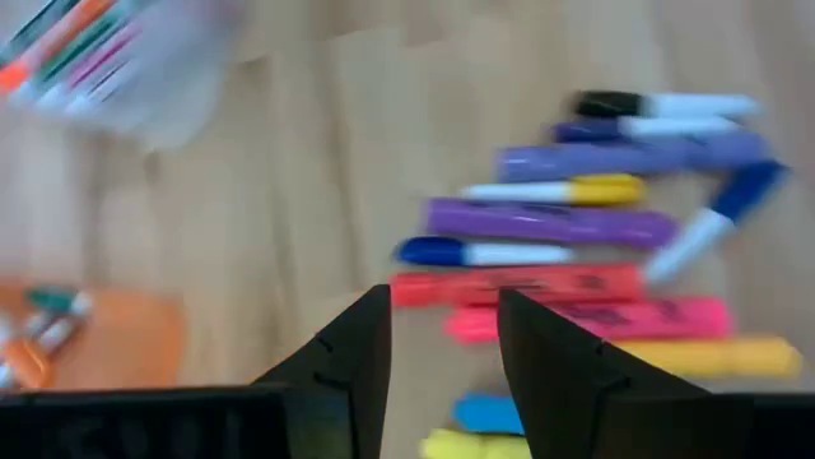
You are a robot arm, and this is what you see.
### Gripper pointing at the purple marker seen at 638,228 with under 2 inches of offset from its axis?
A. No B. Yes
A

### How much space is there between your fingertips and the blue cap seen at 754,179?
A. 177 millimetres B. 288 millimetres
A

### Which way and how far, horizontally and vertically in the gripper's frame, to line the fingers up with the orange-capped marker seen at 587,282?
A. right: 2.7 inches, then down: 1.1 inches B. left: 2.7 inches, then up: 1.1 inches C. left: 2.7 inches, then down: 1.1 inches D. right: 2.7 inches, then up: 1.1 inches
A

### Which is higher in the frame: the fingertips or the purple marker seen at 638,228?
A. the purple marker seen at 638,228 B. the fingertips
A

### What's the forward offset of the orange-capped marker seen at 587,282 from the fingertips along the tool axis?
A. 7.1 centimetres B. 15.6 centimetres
A

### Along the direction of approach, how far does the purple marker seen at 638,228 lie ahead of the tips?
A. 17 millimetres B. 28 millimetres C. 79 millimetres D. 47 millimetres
C

